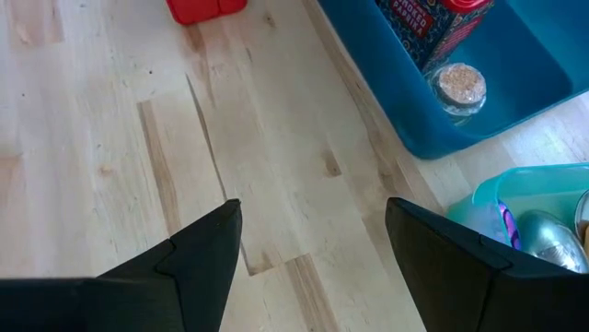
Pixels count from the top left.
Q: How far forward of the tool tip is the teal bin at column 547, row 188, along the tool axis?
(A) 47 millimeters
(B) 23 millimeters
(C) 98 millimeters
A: (C)
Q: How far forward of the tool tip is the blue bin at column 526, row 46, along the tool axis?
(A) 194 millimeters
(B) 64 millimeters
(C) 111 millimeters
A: (A)
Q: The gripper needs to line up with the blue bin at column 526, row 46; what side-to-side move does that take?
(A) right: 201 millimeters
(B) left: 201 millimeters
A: (A)
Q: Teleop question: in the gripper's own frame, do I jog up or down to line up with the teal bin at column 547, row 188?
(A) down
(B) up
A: (A)
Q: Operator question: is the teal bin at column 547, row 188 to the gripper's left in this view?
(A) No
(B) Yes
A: (A)
